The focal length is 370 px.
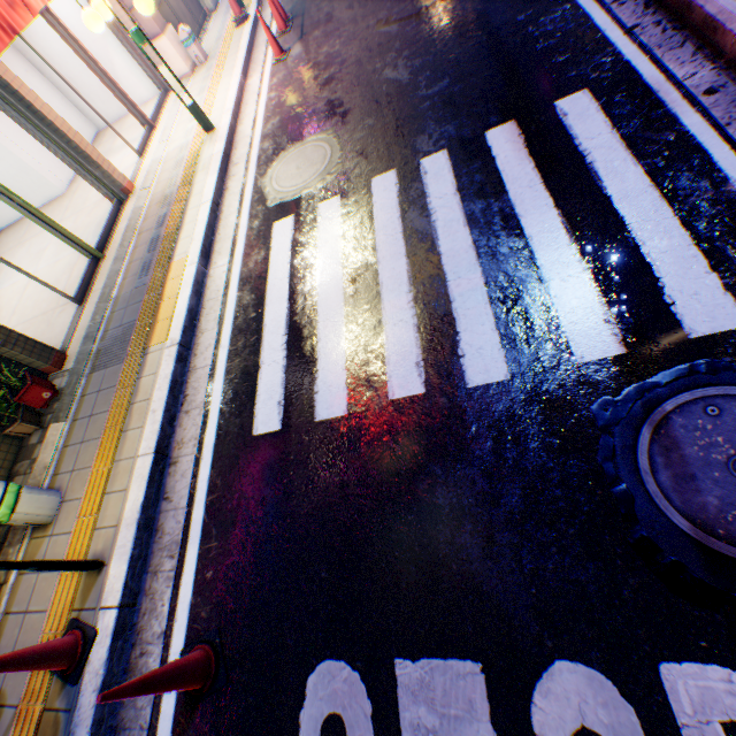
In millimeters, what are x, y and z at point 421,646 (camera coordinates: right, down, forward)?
(351, 1832, 2418)

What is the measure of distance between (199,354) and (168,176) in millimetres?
4592

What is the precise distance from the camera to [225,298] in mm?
4961

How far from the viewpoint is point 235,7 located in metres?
9.27

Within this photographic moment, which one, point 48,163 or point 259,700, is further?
point 48,163

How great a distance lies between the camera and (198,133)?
7379 millimetres

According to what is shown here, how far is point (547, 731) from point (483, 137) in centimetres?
527

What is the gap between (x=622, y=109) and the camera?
146 inches

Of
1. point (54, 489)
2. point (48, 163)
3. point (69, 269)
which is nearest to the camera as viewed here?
point (54, 489)

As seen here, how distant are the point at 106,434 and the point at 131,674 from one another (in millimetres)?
2454

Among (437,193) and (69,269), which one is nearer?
(437,193)

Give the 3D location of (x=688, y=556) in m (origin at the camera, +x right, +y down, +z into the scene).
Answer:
(1.83, 1.08, 2.11)

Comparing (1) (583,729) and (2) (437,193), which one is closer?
(1) (583,729)

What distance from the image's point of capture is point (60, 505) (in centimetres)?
412

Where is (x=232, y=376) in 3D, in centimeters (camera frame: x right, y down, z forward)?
(-156, 10, 424)

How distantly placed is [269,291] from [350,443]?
2402 mm

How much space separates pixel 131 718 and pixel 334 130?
7249 millimetres

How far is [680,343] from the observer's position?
259cm

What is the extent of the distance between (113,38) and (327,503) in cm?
1201

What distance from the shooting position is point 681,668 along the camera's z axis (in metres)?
1.93

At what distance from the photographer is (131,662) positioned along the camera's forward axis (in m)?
3.16

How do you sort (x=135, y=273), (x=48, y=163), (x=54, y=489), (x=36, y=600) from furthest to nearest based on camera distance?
(x=48, y=163) > (x=135, y=273) > (x=54, y=489) > (x=36, y=600)

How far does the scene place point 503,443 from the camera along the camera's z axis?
2768mm
